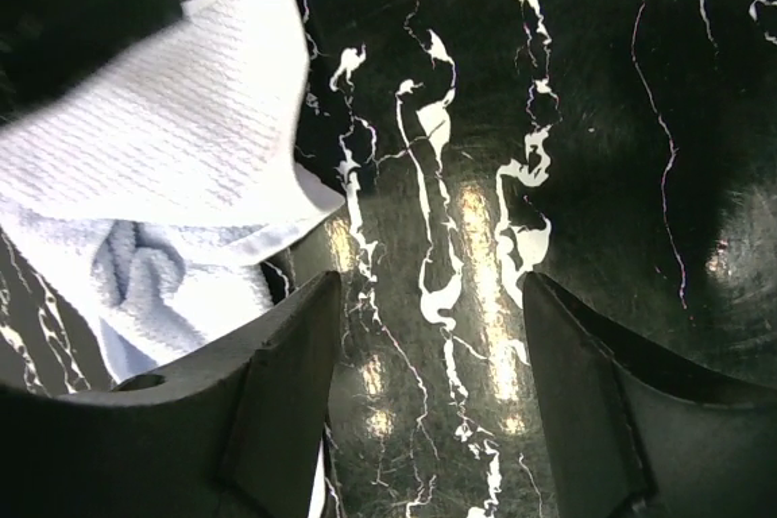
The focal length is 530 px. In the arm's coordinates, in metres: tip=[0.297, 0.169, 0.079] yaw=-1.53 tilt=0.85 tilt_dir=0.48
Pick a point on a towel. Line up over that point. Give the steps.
Towel: pixel (151, 188)
Going straight down, the gripper lands at: (508, 246)
Error right in the image ≈ -0.156 m
Error up in the image ≈ 0.022 m
Image right, in the arm's axes = (cos(yaw), sin(yaw)) = (cos(-1.53), sin(-1.53)) = (0.041, -0.999)
Image up, in the arm's axes = (-sin(yaw), cos(yaw)) = (0.999, 0.041)
Move = error right · image right + error up · image up = -0.156 · (0.041, -0.999) + 0.022 · (0.999, 0.041) = (0.016, 0.157) m
New position = tip + move = (0.297, 0.169) + (0.016, 0.157) = (0.313, 0.326) m
Distance to move = √(0.016² + 0.157²) = 0.158 m
Lined up already (within 0.02 m)? 0.158 ≥ 0.02, so no
